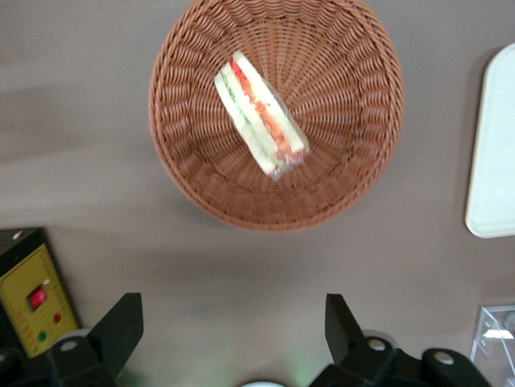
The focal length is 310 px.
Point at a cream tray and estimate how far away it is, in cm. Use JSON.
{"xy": [492, 145], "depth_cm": 42.4}
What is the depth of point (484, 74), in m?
0.39
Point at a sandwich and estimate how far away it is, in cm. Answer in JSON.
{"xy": [259, 113], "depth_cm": 32.0}
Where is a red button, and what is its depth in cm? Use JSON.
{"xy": [32, 299], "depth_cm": 43.6}
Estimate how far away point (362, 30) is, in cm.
32.7
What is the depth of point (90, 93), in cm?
40.4
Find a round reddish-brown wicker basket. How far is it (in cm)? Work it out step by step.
Location: (185, 185)
Endpoints: (149, 116), (401, 116)
Apparent span = 401 - 149 = 252 px
Physical span ~ 28.9 cm
Distance from the camera = focal length * physical span / apparent span = 310 * 28.9 / 252 = 35.6 cm
